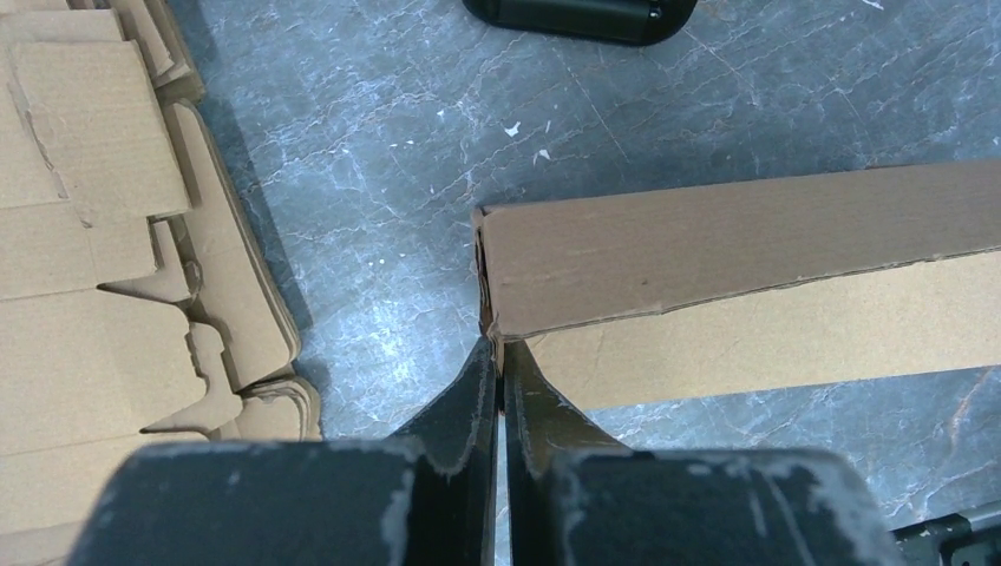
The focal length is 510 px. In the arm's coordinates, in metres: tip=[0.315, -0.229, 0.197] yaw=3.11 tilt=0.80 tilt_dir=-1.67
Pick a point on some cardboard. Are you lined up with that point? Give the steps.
Cardboard: pixel (756, 285)
Going straight down, the gripper lands at: (486, 287)
Error right in the picture: about 0.070 m
Error up in the picture: about 0.018 m
Picture right, in the arm's axes = (cos(yaw), sin(yaw)) = (cos(3.11), sin(3.11)) = (-1.000, 0.032)
Picture up, in the arm's axes = (-sin(yaw), cos(yaw)) = (-0.032, -1.000)
Move = error right * picture right + error up * picture up = 0.070 * (-1.000, 0.032) + 0.018 * (-0.032, -1.000) = (-0.071, -0.016) m
Target = tip + move = (0.315, -0.229) + (-0.071, -0.016) = (0.244, -0.245) m
Distance to move = sqrt((-0.071)^2 + (-0.016)^2) = 0.073 m
Lined up (within 0.02 m)? 0.073 >= 0.02, so no
